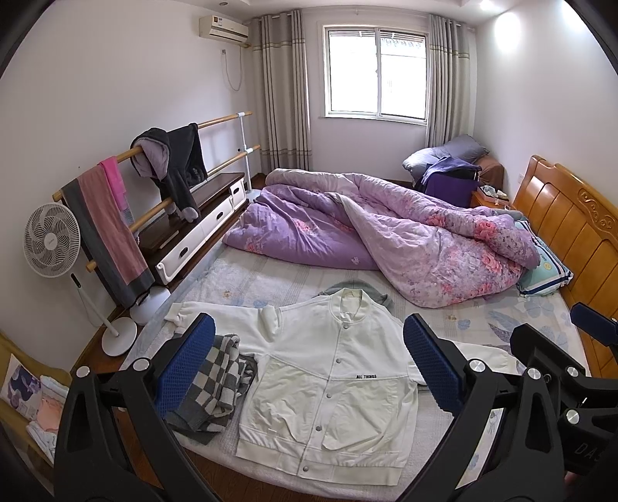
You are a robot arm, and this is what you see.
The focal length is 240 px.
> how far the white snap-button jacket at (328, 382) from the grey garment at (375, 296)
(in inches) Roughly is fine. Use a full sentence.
The straight-line distance between the white snap-button jacket at (328, 382) and the grey garment at (375, 296) is 16 inches.
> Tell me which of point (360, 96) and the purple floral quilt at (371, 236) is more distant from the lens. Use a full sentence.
Depth comparison of point (360, 96) and the purple floral quilt at (371, 236): the farther is point (360, 96).
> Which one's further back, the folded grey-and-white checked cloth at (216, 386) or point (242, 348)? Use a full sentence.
Of the folded grey-and-white checked cloth at (216, 386) and point (242, 348), the one farther from the camera is point (242, 348).
